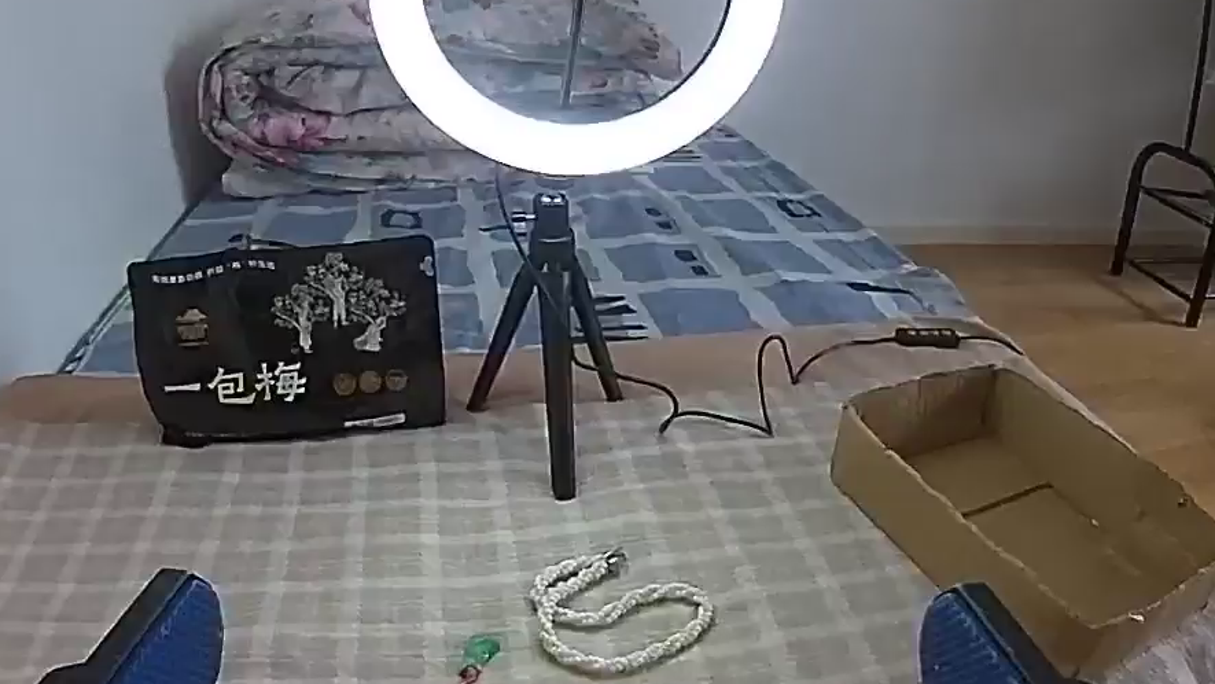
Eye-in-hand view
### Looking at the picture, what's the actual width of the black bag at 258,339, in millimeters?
144 millimeters

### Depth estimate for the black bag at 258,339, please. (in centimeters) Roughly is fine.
60 centimeters

